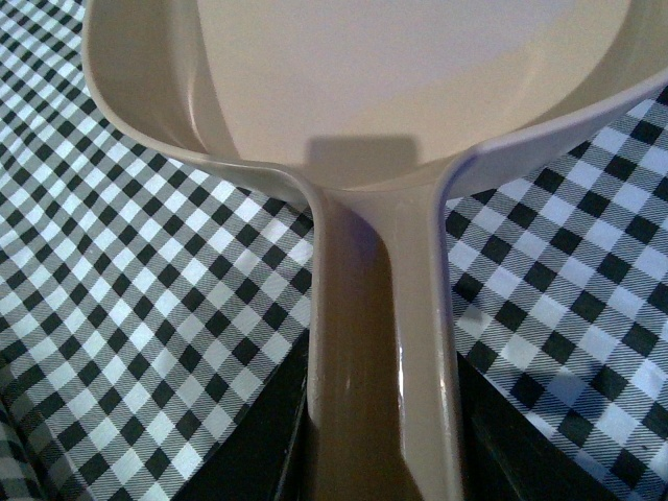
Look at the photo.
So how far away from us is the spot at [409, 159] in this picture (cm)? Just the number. 15.7
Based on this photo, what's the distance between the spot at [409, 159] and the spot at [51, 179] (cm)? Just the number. 22.9
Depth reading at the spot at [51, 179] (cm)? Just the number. 25.8
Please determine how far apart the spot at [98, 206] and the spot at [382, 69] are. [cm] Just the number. 17.7
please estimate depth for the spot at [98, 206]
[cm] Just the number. 24.0
